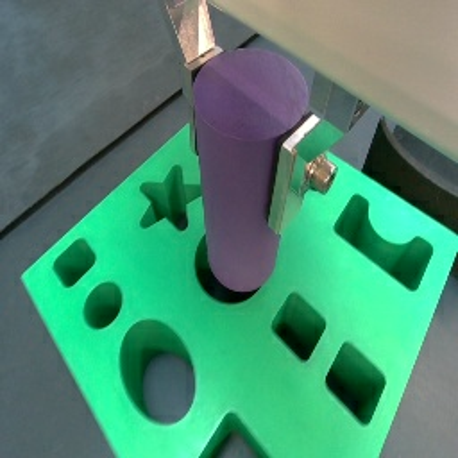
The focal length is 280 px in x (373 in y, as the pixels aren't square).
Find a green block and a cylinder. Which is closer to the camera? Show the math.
Green block: at (321, 362), depth ≈ 16.5 cm
Cylinder: at (247, 102), depth ≈ 11.7 cm
Comparison: 11.7 < 16.5
Closer to the camera: cylinder
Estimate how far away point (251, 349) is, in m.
0.171
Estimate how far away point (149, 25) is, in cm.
35.6
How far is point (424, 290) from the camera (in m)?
0.182
